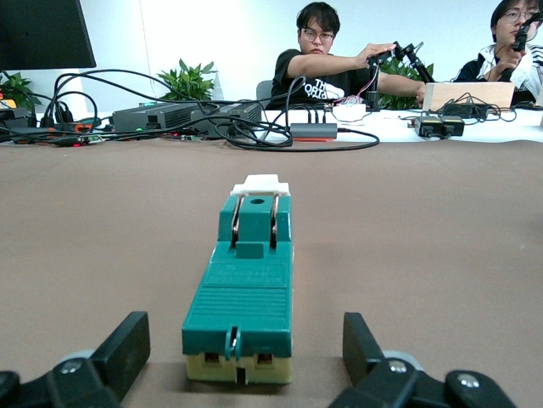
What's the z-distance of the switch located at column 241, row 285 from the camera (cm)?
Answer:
Approx. 15.2 centimeters
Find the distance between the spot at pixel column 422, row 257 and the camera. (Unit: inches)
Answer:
Approx. 9.1 inches
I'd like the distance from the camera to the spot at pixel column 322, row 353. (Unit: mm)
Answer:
Approx. 154 millimeters
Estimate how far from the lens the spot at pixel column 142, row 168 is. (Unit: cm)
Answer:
Approx. 46.7 centimeters
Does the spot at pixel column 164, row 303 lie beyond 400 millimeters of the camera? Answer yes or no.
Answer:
No
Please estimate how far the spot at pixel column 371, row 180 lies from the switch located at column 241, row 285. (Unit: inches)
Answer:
Approx. 11.3 inches
